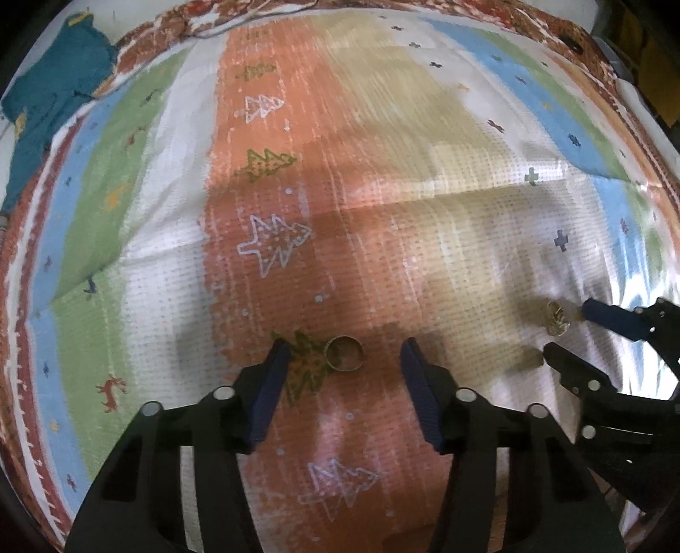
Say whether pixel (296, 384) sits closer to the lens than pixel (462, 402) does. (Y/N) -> N
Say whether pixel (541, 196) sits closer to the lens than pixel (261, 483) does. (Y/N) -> N
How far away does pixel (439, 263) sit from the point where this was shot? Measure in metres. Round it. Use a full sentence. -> The estimated depth of pixel (439, 263) from the camera is 0.14 metres.
